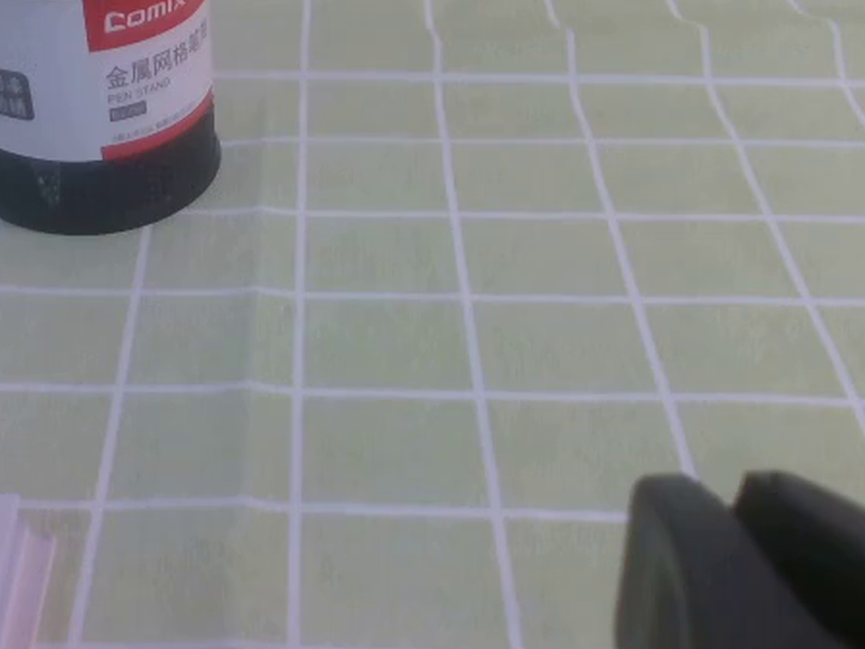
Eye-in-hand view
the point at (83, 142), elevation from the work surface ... 3.2 centimeters
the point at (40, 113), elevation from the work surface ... 4.2 centimeters
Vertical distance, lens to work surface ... 21.8 centimeters
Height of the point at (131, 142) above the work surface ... 3.0 centimeters
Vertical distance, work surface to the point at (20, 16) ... 7.1 centimeters
